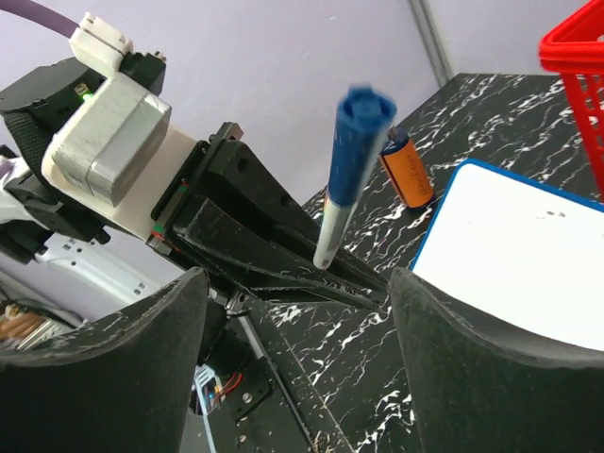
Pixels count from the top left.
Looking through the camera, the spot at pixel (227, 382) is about 0.578 m away.
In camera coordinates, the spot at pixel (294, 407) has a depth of 0.506 m.
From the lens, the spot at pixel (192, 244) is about 0.176 m away.
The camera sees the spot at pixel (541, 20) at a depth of 0.647 m.
